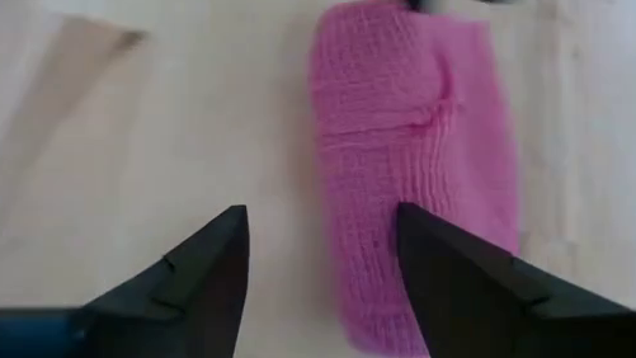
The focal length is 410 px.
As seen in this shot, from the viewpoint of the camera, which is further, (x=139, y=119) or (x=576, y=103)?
(x=576, y=103)

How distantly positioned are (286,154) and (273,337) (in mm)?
59

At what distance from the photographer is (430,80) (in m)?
0.127

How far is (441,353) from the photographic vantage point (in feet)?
0.286

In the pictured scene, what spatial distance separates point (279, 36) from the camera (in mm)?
149

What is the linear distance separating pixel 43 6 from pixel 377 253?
0.134 meters

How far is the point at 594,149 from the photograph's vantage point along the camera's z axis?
17.9cm

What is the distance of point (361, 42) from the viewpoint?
0.127 metres

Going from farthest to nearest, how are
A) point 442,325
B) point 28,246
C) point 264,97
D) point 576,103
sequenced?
point 576,103, point 264,97, point 28,246, point 442,325

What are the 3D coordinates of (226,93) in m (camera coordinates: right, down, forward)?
(-0.032, -0.030, 0.140)

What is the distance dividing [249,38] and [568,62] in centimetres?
13.9

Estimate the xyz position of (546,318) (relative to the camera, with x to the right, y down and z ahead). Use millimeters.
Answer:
(31, 19, 59)

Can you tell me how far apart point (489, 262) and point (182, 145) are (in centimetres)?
9.7

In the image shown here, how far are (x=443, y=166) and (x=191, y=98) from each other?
0.275 ft

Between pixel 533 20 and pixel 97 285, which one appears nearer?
pixel 97 285

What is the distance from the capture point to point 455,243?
8.4 centimetres

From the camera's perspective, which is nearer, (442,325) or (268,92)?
(442,325)

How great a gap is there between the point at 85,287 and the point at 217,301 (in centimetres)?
6.8

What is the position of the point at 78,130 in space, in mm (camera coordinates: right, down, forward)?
(-76, -15, 124)

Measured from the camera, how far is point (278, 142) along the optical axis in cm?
14.2

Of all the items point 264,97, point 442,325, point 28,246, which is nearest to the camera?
point 442,325

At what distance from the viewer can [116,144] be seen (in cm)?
12.7

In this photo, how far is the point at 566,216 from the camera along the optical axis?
16.9cm
